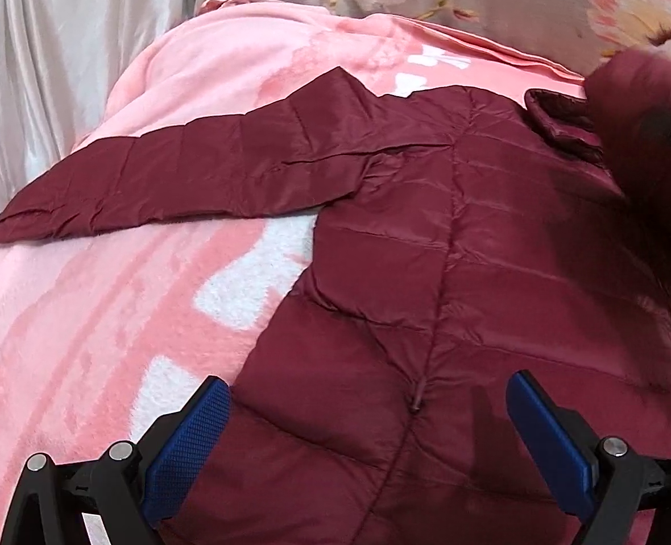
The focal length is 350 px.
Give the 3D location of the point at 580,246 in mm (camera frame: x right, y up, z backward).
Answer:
(159, 18, -189)

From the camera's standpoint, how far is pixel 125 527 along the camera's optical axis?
0.043 meters

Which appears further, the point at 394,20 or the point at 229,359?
the point at 394,20

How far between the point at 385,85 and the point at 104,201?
35.9 cm

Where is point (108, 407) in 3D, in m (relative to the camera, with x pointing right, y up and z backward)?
(-0.119, -0.068, -0.144)

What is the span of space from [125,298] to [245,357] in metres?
0.094

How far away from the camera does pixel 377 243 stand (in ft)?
0.646

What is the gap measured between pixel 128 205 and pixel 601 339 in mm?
331

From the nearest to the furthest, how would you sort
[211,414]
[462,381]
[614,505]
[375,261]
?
[614,505] < [211,414] < [462,381] < [375,261]

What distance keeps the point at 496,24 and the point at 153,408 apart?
2.105ft

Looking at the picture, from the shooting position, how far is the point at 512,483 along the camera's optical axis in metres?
0.103

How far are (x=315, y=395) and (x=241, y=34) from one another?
47.4cm

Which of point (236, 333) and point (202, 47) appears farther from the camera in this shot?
point (202, 47)

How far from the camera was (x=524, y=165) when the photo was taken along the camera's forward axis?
0.825 feet

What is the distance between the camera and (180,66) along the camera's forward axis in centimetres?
38.6

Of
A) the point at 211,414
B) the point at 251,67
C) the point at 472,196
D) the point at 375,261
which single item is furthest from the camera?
the point at 251,67

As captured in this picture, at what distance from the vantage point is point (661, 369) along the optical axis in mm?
120

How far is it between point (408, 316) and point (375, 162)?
14.0 cm

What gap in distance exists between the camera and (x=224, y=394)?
11.0 cm

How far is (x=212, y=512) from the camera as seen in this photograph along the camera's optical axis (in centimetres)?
10.2

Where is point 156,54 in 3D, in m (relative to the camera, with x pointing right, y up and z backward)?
(-0.282, 0.331, -0.412)

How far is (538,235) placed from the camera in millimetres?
196

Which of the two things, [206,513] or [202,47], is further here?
[202,47]
